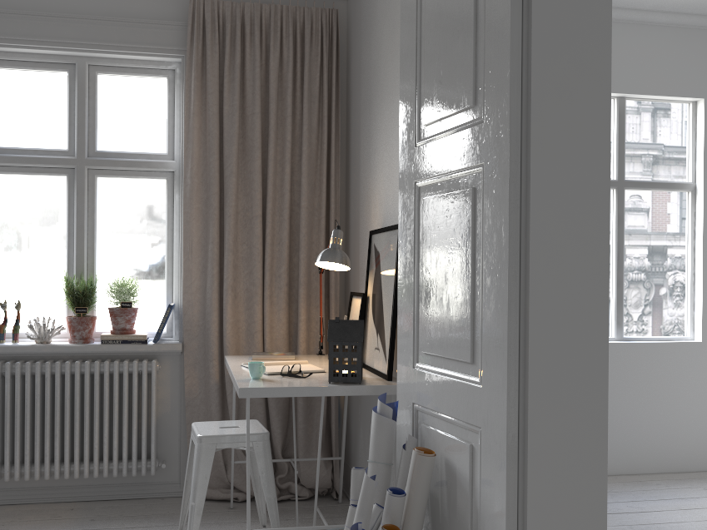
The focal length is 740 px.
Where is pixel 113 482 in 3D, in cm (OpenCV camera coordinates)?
(-127, 115, 385)

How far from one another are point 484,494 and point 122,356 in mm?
2456

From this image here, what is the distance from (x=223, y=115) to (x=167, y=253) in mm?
809

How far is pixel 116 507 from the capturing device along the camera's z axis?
369cm

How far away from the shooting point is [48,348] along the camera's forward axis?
12.1 ft

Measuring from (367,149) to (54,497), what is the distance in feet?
7.88

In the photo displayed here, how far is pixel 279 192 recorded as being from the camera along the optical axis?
3973 mm

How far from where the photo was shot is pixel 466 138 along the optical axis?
211cm

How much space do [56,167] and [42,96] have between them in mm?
393

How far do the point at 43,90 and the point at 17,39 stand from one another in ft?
0.92

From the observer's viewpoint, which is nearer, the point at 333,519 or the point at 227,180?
the point at 333,519

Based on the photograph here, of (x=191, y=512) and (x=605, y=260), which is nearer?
(x=605, y=260)

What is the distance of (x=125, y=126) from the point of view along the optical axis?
4002 millimetres

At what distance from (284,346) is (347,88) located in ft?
4.82

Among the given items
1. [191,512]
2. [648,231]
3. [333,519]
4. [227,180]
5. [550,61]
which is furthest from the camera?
[648,231]

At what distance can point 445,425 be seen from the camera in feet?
7.23

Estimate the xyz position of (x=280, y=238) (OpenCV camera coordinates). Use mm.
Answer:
(-393, -142, 3947)

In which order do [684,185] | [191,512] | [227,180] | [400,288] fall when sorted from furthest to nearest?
[684,185]
[227,180]
[191,512]
[400,288]

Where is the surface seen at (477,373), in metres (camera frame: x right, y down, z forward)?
(0.34, 0.30, 2.04)

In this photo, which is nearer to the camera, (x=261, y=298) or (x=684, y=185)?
(x=261, y=298)

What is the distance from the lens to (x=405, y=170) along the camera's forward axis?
2.48 m

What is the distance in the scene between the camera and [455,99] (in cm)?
217

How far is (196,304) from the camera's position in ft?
12.7
